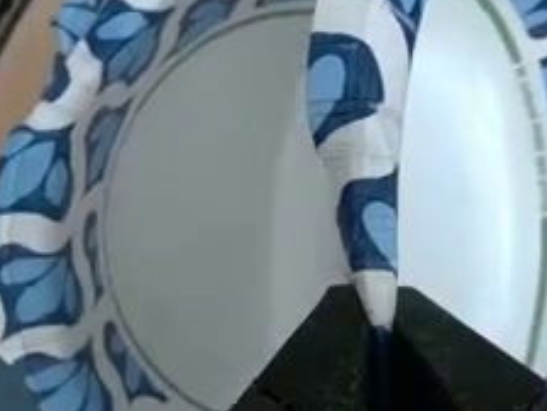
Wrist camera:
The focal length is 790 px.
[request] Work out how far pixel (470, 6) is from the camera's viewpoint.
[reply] 16.1 cm
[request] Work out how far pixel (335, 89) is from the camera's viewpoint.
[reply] 10.5 cm
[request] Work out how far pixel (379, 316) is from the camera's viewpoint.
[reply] 9.4 cm
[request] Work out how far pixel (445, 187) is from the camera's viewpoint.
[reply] 16.2 cm
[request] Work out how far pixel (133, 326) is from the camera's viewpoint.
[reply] 22.4 cm
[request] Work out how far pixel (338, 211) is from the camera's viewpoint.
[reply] 10.2 cm
